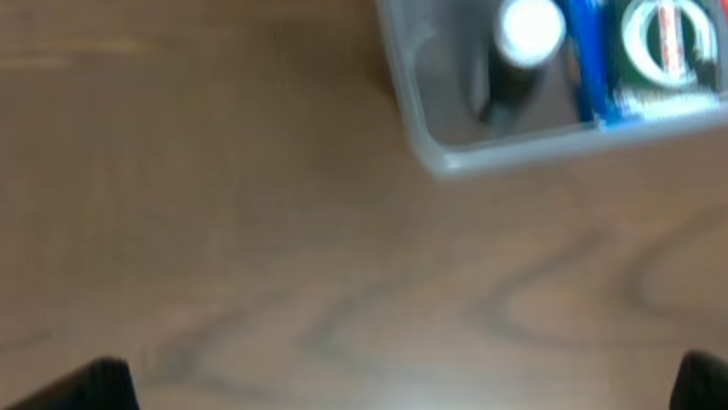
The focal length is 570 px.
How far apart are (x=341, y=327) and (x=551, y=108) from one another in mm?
207

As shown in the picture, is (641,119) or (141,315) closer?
(641,119)

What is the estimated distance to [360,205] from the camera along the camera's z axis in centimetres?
38.1

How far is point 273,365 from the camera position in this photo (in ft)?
1.213

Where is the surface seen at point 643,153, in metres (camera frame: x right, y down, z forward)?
(0.193, -0.035, 0.379)

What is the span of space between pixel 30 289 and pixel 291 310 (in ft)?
0.566

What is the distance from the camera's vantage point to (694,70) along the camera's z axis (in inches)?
12.81

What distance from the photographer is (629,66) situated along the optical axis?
0.328m

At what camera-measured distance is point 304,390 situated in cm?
36.7

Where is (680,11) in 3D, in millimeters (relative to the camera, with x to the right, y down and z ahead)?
(192, -117, 327)

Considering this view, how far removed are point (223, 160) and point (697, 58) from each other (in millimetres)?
308

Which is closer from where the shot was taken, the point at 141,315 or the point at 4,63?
the point at 141,315

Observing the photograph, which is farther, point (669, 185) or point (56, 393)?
point (669, 185)

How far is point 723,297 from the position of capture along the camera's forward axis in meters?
0.364

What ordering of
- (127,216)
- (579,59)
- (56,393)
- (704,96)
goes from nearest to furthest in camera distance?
1. (56,393)
2. (704,96)
3. (579,59)
4. (127,216)

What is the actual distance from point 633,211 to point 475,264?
0.115 metres

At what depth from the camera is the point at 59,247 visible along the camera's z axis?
1.260 ft

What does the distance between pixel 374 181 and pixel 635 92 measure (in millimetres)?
174

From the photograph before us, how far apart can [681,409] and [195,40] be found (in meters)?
0.384

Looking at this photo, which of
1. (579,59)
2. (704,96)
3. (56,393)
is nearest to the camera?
(56,393)

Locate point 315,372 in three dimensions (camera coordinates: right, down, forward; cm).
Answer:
(-3.1, 10.7, 36.8)

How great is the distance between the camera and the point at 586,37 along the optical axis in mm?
355

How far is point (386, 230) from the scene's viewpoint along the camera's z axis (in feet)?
1.242
